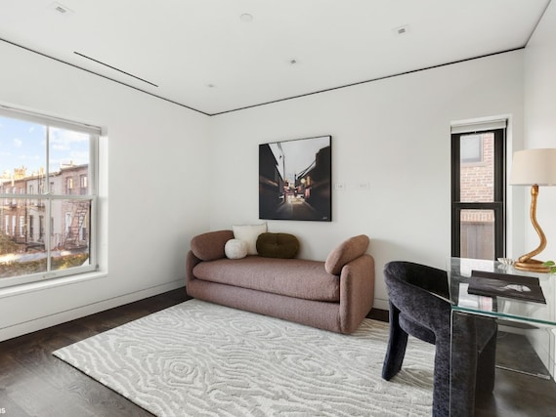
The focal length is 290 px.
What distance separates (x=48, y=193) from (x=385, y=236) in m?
3.60

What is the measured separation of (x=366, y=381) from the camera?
1929 mm

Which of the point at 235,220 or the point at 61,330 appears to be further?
the point at 235,220

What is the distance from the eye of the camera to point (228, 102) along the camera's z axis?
406cm

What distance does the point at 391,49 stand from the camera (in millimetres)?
2627

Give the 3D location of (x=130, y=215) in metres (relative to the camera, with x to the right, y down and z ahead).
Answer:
(-1.80, 0.08, 3.58)

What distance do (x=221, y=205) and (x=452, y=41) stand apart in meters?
3.49

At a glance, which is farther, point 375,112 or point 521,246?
point 375,112

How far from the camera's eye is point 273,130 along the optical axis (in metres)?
4.02

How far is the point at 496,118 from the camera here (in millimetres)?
2756

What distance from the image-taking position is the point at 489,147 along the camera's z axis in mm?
2894

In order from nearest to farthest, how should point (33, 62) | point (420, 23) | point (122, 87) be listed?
point (420, 23) → point (33, 62) → point (122, 87)

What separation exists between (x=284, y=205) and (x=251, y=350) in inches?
77.2

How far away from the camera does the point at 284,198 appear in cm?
389

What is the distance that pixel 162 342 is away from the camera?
2.53m

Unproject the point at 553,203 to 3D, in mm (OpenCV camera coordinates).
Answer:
(1925, -34, 1936)

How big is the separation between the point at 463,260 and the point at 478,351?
1052mm

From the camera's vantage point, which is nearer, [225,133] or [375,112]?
[375,112]

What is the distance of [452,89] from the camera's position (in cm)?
286

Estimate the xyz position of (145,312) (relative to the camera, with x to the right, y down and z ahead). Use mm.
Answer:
(-1461, 1154, 3228)

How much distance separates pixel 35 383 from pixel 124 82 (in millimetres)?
3047

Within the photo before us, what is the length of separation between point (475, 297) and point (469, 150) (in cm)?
230

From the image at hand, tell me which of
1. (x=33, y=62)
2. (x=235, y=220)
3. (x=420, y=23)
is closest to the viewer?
(x=420, y=23)
